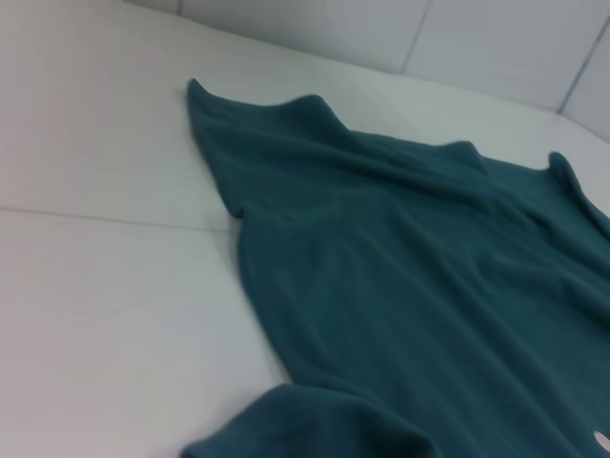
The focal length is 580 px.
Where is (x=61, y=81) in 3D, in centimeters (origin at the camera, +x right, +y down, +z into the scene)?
(-21.2, -13.5, 52.3)

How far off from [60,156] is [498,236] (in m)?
0.363

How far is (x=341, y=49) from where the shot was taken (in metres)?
0.978

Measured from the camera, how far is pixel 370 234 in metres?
0.443

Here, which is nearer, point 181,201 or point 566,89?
point 181,201

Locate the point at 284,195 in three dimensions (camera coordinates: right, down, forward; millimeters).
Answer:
(-11, -30, 455)

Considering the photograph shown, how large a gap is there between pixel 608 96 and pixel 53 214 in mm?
1092

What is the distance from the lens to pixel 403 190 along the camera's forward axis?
0.540m

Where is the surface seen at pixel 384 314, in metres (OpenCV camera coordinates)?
(0.052, 0.049, 0.353)

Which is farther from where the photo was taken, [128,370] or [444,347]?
[444,347]

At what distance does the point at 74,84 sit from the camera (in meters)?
0.528

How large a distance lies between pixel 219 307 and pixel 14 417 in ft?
0.388

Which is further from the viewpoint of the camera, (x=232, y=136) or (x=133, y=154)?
(x=232, y=136)

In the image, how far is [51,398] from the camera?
0.232 meters

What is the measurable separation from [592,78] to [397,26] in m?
0.443

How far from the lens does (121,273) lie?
0.315 m

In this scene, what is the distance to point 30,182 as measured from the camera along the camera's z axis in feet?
1.196

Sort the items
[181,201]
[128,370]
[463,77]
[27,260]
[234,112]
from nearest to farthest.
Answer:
1. [128,370]
2. [27,260]
3. [181,201]
4. [234,112]
5. [463,77]

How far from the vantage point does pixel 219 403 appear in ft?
0.842

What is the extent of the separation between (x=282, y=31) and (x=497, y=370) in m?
0.733

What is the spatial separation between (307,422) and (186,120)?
0.356 meters

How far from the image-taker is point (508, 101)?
3.717ft

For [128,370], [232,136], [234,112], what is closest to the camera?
[128,370]
